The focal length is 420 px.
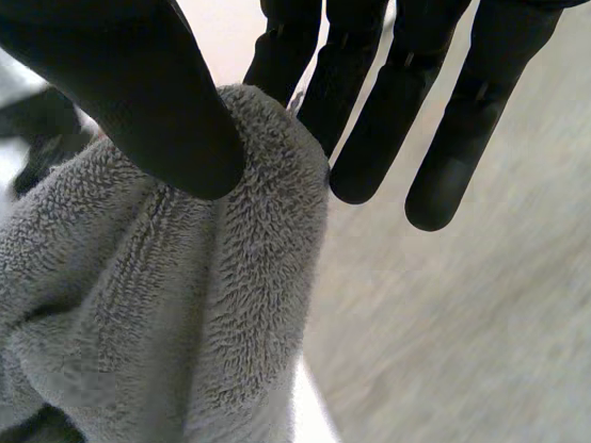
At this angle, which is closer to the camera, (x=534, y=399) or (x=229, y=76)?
(x=534, y=399)

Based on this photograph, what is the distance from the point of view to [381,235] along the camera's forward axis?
746 mm

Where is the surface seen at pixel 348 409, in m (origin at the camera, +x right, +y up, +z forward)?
(0.086, -0.307, 0.686)

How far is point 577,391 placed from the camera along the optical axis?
0.52 m

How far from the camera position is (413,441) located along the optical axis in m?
0.61

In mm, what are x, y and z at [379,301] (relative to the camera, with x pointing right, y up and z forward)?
(141, -136, 711)

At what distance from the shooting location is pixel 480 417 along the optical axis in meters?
0.57

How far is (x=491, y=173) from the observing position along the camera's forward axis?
0.67 metres

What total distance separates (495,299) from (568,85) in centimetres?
35.9

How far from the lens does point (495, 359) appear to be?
585 millimetres

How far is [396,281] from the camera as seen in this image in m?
0.70

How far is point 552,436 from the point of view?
1.712 ft

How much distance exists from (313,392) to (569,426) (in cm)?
37.1

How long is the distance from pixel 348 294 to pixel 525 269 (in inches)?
11.29

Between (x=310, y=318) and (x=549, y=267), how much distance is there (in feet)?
1.32
